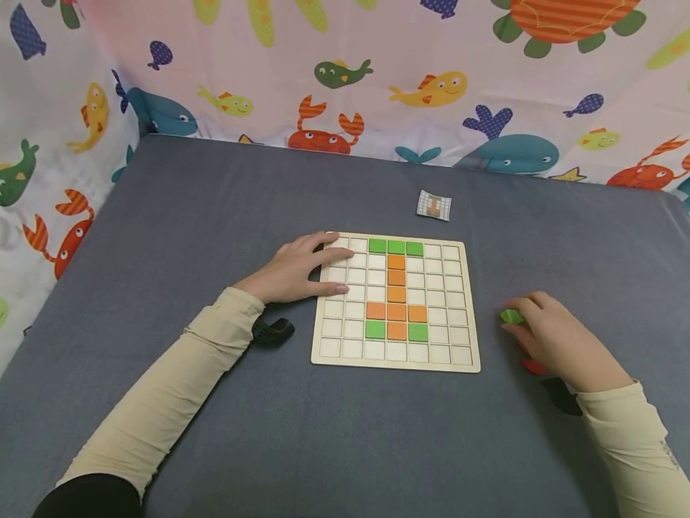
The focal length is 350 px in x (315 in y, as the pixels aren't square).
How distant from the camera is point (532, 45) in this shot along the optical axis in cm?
45.6

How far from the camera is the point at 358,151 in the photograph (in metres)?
0.640

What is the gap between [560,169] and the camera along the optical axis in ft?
2.029

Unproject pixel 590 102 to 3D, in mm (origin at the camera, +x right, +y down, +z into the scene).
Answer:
(359, -254, 492)

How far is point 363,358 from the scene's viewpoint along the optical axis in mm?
448

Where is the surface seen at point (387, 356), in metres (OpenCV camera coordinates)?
(0.056, 0.141, 0.451)

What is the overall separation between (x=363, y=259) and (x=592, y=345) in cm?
30.5

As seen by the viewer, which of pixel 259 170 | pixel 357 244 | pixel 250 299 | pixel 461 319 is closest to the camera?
pixel 250 299

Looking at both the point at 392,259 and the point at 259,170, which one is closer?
the point at 392,259

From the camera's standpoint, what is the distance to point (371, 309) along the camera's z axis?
1.582 feet

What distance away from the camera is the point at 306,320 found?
0.471 meters

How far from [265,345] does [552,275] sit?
444 mm

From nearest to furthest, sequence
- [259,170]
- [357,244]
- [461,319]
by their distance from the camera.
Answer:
[461,319] → [357,244] → [259,170]

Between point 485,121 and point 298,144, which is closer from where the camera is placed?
point 485,121

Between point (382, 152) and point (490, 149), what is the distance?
18.9 centimetres

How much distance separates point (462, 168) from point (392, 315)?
0.350 metres

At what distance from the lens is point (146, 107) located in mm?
613

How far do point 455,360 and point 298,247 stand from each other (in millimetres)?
274

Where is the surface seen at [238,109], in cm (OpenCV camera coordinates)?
(-17.4, -27.1, 58.0)

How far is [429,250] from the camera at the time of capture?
539mm

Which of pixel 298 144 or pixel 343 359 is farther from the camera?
pixel 298 144

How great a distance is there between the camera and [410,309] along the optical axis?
0.485 meters

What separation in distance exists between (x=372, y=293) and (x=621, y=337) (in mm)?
363
